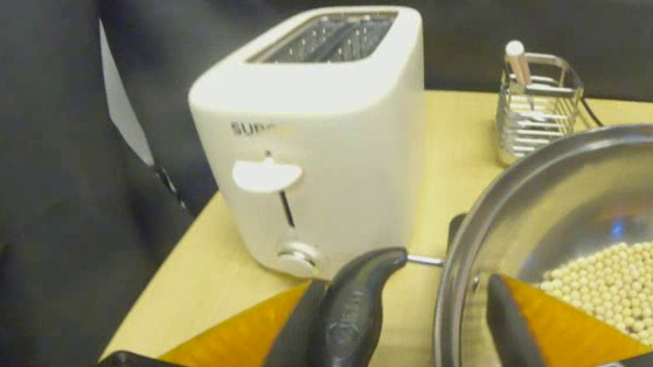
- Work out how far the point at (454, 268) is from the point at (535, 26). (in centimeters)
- Roughly 47.8 cm.
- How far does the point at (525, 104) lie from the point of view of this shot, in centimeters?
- Roughly 35.9 cm.
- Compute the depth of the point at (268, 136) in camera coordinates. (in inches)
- Roughly 7.4 in.
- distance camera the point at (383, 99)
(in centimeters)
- Roughly 17.8 cm.
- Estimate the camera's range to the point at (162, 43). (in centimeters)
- Roughly 53.8 cm.
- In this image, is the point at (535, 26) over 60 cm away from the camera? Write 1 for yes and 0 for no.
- 0
